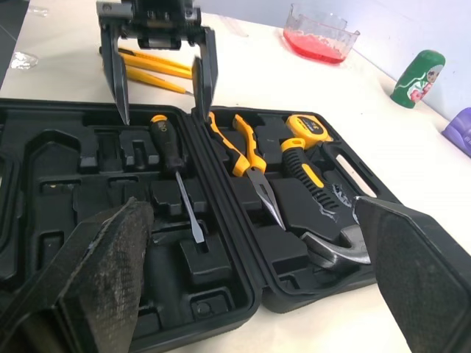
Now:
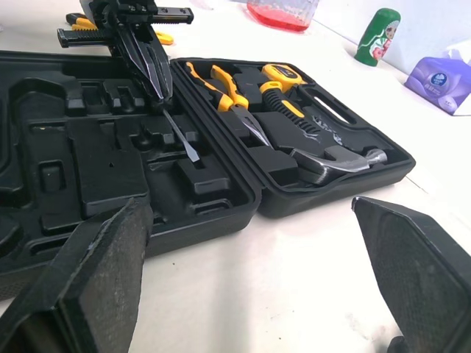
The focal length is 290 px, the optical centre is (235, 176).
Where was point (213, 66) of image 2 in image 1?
[235, 116]
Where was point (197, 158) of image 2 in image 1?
[201, 239]
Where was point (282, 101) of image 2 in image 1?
[303, 165]
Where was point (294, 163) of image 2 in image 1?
[303, 250]
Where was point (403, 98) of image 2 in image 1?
[439, 151]
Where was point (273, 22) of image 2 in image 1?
[308, 53]
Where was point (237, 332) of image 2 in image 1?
out of view
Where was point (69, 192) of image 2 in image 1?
hidden
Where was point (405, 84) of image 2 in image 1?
[442, 132]
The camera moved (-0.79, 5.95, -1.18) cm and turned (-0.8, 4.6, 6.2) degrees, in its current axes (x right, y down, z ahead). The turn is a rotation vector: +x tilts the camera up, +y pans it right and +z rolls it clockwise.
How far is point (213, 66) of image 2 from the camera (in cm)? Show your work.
Match in image 1: (235, 116)
Lens distortion: small
Without the rotation = (235, 116) rotated by (0.8, -4.6, -6.2) degrees = (205, 113)
Shift in y = 113 - 66 = 47 px
Pixels from centre = 113 - 176 = -63 px
Depth = (focal length * move down - pixels from centre * move ahead) / shift = (290 * 5.95 - (-63) * (-1.18)) / 47 = (1725.5 - 74.34) / 47 = 1651.16 / 47 = 35.1 cm
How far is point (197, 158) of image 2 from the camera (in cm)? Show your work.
Match in image 1: (201, 239)
Lens distortion: small
Without the rotation = (201, 239) rotated by (0.8, -4.6, -6.2) degrees = (184, 240)
Shift in y = 240 - 158 = 82 px
Pixels from centre = 240 - 176 = 64 px
Depth = (focal length * move down - pixels from centre * move ahead) / shift = (290 * 5.95 - 64 * (-1.18)) / 82 = (1725.5 - (-75.52)) / 82 = 1801.02 / 82 = 22.0 cm
